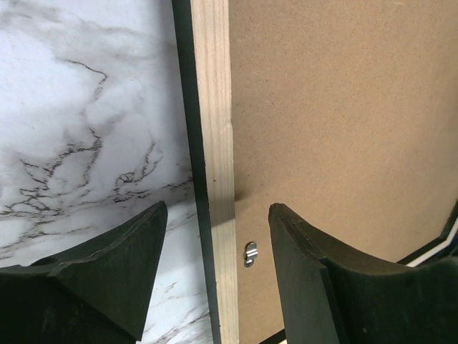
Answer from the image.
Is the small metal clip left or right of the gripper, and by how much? Right 0.021 meters
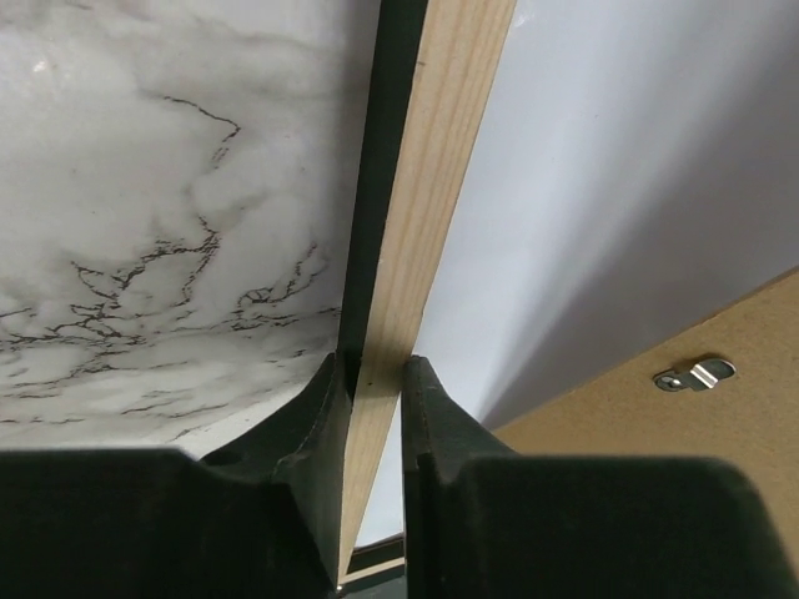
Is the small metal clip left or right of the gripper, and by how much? Right 0.090 meters
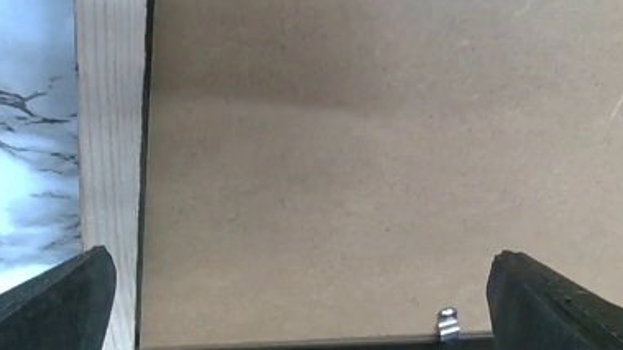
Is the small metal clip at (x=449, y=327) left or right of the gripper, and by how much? Right 0.055 meters
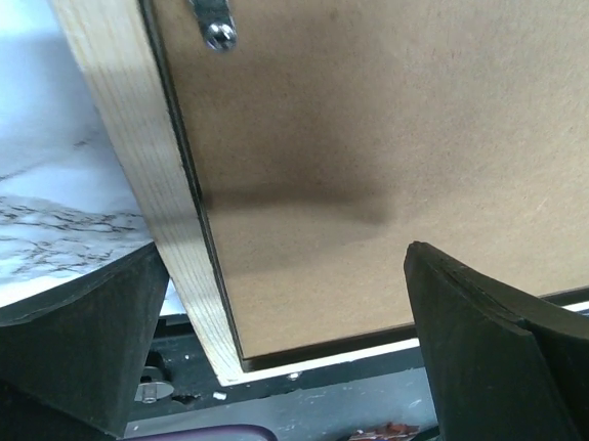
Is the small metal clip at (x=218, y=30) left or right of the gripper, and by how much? Left 0.016 meters
